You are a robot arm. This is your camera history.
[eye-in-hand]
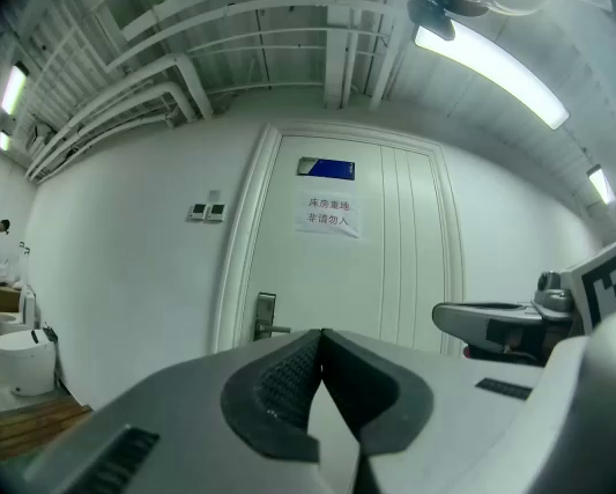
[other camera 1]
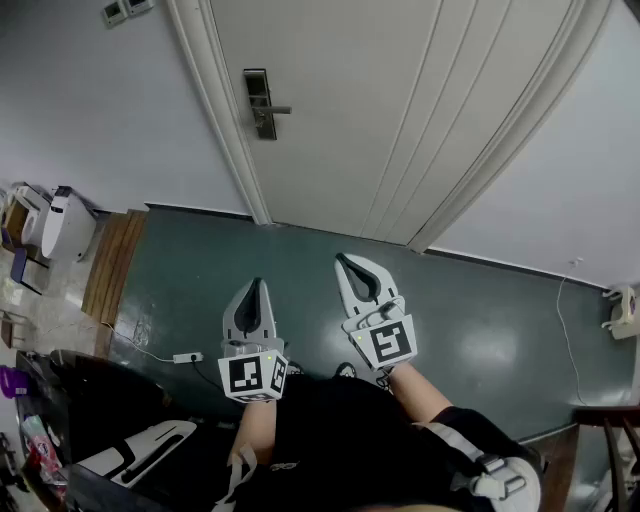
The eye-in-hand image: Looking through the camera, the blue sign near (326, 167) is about 33.0 inches away.
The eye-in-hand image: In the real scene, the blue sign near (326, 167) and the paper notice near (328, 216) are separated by 11.1 inches, point to point.
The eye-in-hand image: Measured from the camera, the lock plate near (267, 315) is 25.9 inches away.
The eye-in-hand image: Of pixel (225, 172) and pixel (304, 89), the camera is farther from pixel (304, 89).
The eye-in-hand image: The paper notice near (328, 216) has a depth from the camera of 30.2 inches.
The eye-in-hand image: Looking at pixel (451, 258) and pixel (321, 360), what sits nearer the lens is pixel (321, 360).
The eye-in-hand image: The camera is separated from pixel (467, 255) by 26.3 inches.
